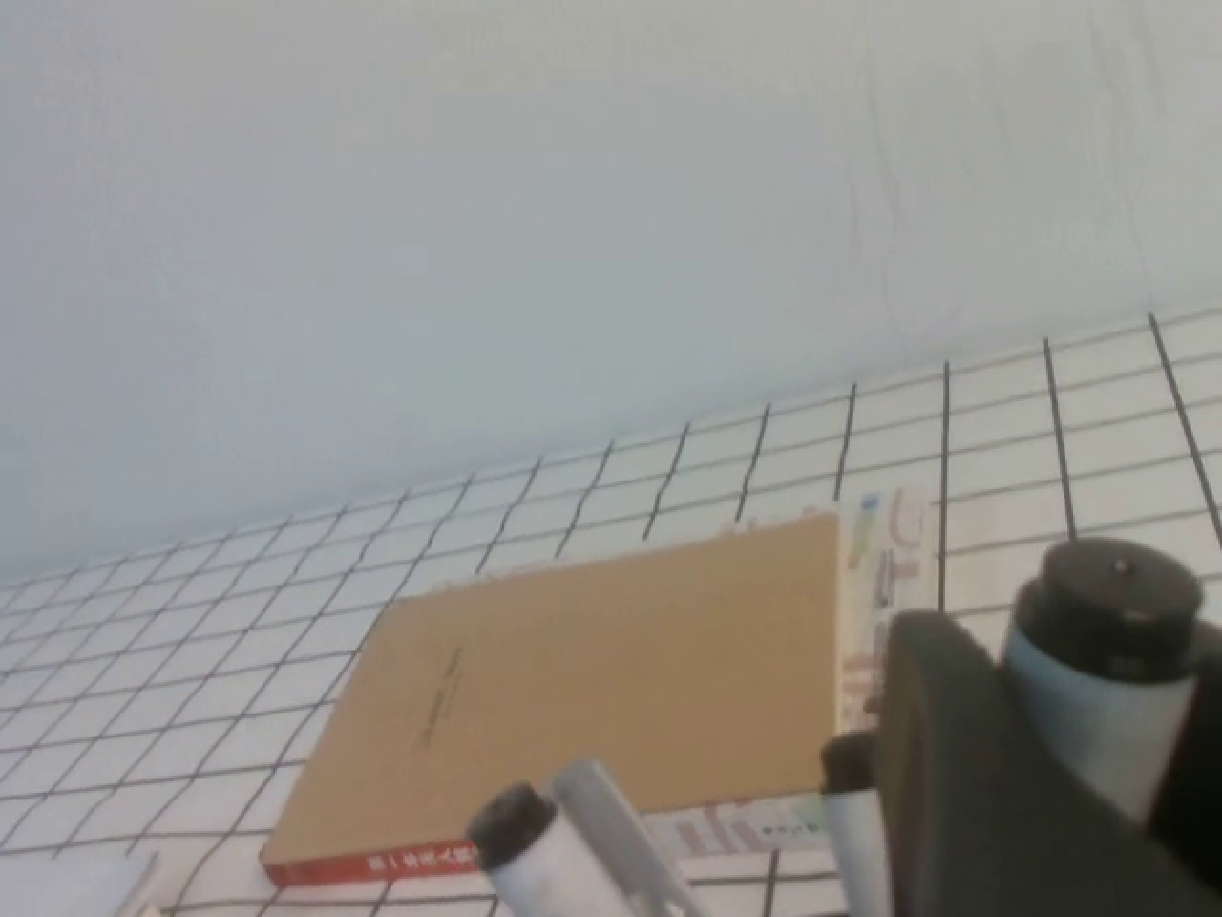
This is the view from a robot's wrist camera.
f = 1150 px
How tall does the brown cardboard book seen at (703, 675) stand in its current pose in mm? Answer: About 25 mm
